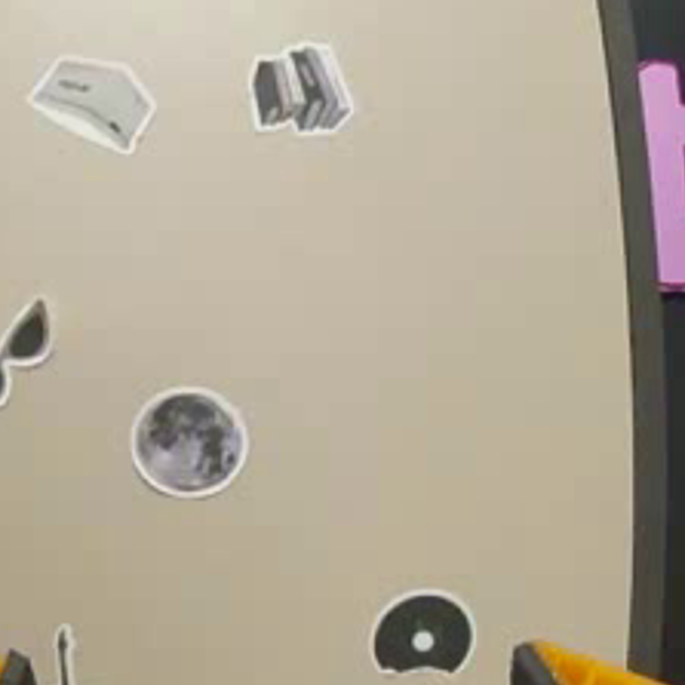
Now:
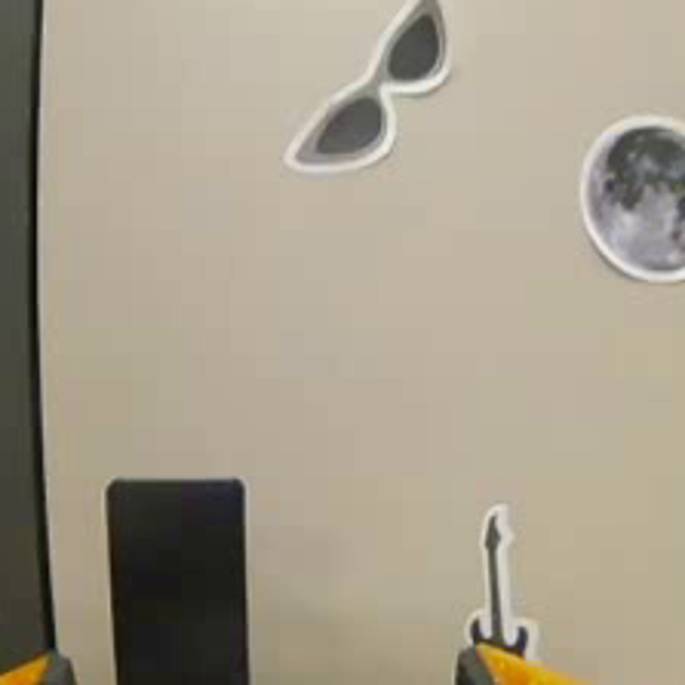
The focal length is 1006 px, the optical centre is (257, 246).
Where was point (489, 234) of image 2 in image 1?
[66, 459]
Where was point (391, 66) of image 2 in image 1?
[12, 347]
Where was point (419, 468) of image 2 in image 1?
[12, 602]
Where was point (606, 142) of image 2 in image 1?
[153, 404]
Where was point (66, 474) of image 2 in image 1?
out of view
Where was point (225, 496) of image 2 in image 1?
out of view
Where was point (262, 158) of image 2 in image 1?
out of view
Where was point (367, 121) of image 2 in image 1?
out of view
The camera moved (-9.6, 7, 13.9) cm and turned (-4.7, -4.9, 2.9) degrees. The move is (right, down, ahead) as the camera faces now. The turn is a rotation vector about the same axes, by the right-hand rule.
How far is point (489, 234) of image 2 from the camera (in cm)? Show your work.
Same point in image 1: (66, 459)
Lens distortion: too large to triangulate
Depth by eye ≈ 25.1 cm
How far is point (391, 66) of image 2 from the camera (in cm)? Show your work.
Same point in image 1: (12, 347)
Lens distortion: too large to triangulate
Depth by eye ≈ 25.7 cm
